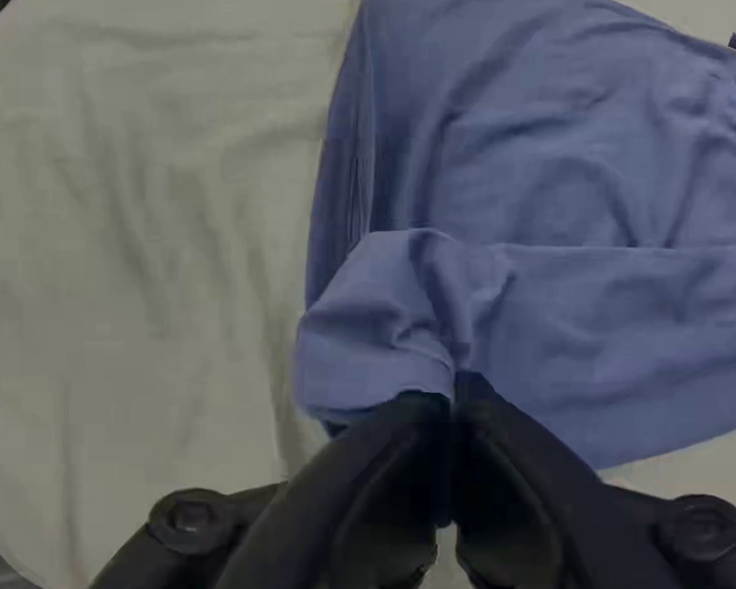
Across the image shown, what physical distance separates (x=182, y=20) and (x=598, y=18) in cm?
35.6

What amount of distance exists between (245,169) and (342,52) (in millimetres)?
102

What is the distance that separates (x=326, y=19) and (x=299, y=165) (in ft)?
0.44

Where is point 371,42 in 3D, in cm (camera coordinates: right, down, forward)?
(-0.5, -16.0, 19.4)

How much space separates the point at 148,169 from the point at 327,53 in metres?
0.13

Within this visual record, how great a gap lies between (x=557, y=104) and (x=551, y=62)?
1.61 inches

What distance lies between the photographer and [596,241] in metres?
0.16

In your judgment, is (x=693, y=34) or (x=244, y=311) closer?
(x=244, y=311)

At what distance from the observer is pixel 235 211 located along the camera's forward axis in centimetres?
16.7

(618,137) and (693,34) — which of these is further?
(693,34)

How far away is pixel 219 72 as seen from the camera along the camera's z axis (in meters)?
0.20

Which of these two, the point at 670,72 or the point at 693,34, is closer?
the point at 670,72

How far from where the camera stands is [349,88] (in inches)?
7.29

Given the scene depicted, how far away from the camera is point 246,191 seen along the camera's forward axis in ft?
0.56

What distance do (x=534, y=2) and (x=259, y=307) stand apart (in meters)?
0.29

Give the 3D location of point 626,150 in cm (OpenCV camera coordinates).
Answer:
(15.3, -8.2, 16.4)

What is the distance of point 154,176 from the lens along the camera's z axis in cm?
17.5

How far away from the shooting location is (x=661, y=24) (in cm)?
19.3

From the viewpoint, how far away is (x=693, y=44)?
7.26 inches

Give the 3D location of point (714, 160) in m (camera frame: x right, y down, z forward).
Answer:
(0.242, -0.084, 0.158)

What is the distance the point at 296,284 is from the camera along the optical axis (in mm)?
165
